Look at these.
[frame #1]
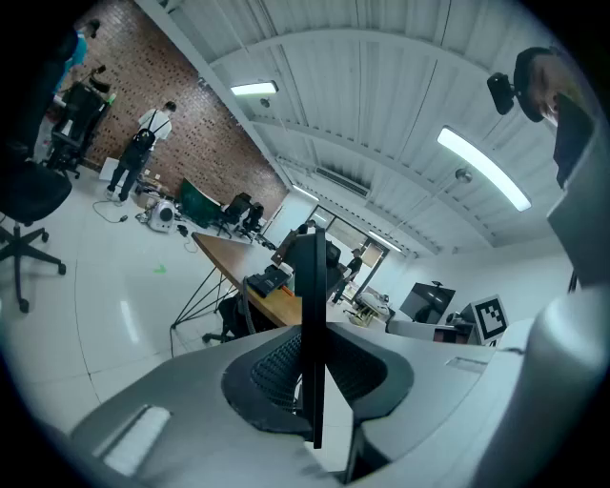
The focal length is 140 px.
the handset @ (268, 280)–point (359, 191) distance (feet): 9
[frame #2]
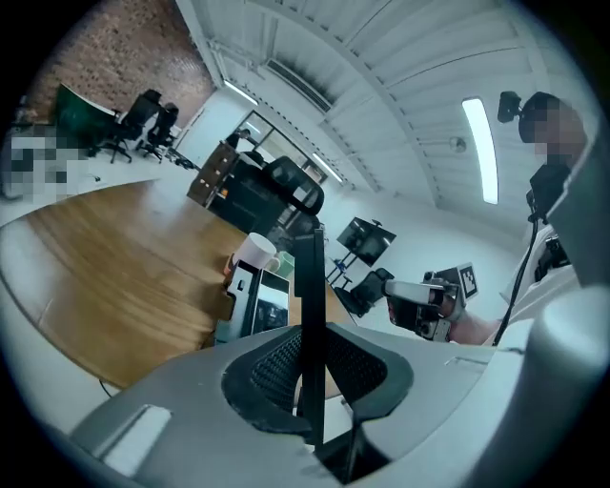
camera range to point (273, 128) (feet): 11
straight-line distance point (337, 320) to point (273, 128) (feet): 15
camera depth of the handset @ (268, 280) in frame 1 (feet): 2
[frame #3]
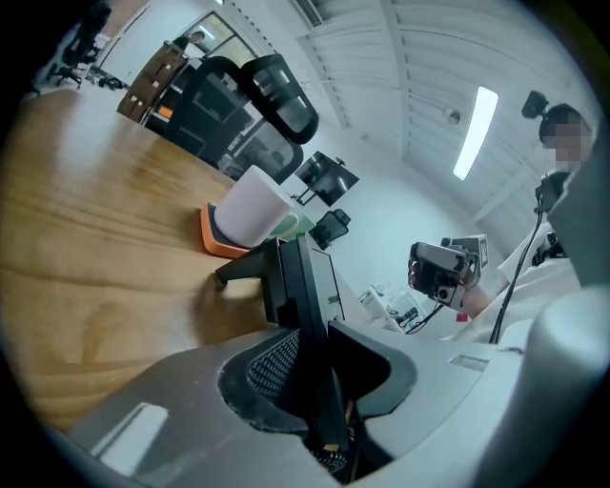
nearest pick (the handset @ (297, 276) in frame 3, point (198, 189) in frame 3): handset @ (297, 276) in frame 3
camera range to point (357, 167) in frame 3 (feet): 8
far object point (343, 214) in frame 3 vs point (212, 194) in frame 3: point (343, 214) in frame 3
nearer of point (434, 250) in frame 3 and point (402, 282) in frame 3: point (434, 250) in frame 3
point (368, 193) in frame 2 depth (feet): 12
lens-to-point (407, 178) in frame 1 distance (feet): 6
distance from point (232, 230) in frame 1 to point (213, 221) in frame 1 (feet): 2
